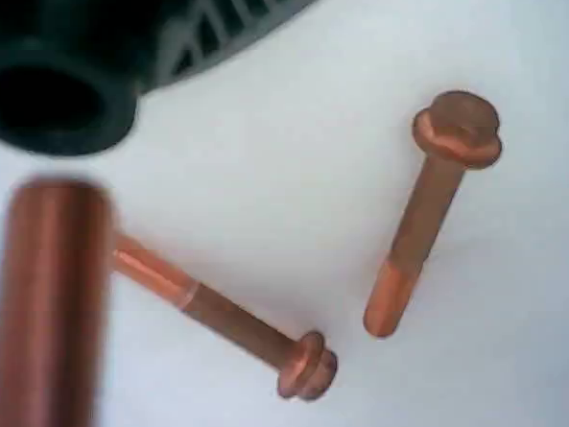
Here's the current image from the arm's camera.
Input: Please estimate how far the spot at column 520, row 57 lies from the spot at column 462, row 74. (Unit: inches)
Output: About 0.5 in.
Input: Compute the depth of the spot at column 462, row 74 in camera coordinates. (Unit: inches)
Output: About 4.3 in.
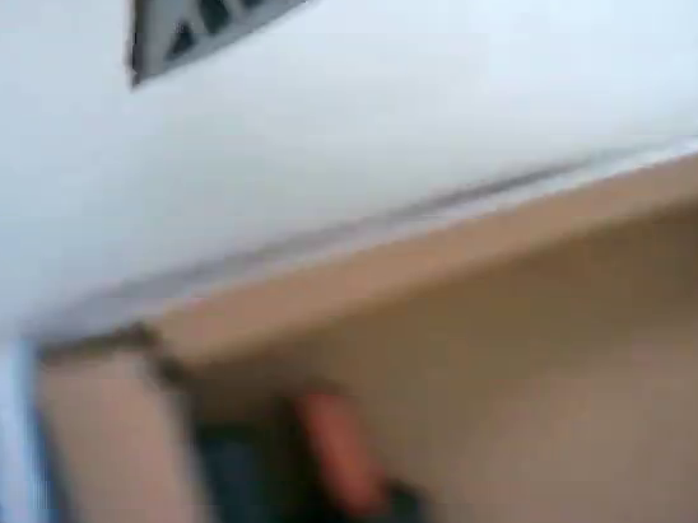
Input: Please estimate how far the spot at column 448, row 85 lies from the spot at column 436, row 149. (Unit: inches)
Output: About 0.5 in.
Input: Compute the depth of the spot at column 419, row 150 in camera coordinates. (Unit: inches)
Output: About 4.5 in.
